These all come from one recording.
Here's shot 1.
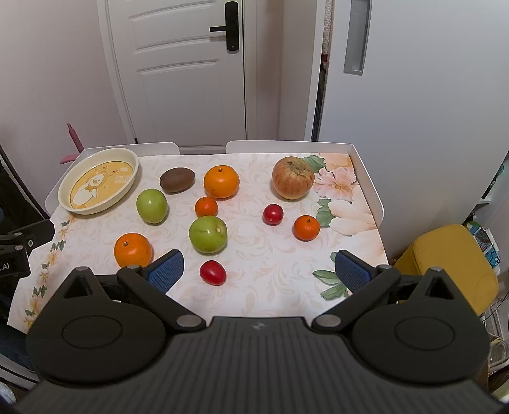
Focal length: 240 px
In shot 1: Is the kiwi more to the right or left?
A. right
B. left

B

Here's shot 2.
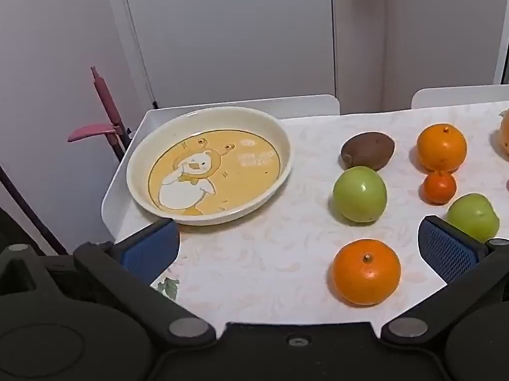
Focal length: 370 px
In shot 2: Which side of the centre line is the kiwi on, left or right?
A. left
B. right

B

